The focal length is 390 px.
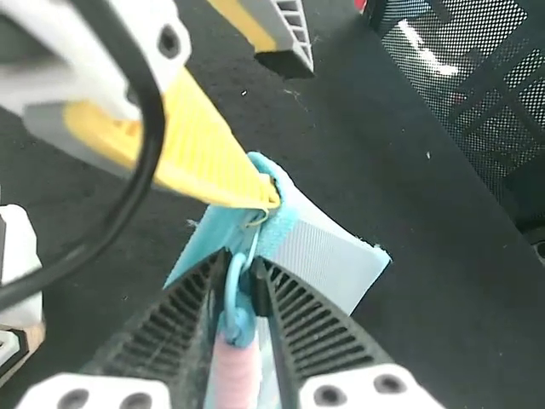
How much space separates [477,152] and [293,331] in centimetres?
50.8

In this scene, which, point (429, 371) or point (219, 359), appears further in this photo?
point (429, 371)

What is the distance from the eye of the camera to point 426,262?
36.6cm

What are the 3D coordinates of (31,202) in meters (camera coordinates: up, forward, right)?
(0.000, 0.288, -0.175)

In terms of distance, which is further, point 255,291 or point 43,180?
point 43,180

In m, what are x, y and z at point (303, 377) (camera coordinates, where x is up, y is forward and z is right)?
(-0.037, 0.082, 0.008)

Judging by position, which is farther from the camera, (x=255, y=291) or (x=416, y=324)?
(x=416, y=324)

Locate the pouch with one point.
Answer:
[318, 256]

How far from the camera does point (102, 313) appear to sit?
10.63 inches

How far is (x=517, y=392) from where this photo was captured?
0.338 meters

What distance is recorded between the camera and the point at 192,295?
4.32 inches

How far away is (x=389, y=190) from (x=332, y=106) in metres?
0.108

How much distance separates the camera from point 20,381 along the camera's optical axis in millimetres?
241

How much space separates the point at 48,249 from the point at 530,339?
0.424 m

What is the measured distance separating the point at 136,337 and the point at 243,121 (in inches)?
11.88

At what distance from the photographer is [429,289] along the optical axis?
1.164 ft

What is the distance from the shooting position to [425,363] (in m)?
0.325

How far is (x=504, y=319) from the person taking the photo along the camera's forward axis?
364mm
